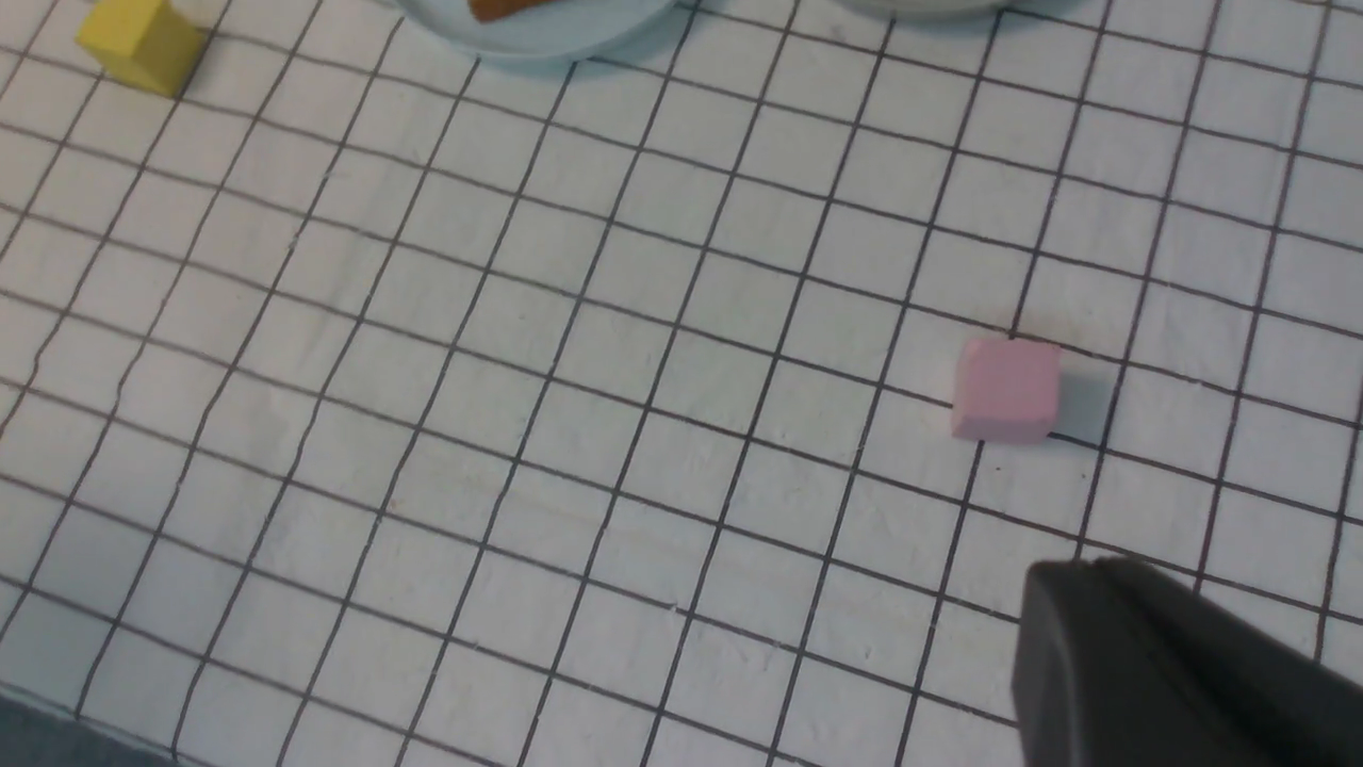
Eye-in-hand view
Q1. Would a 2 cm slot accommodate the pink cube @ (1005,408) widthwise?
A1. Nope

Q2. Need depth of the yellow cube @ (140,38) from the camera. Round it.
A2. Roughly 47 cm

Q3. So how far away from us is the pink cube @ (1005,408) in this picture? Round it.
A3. Roughly 38 cm

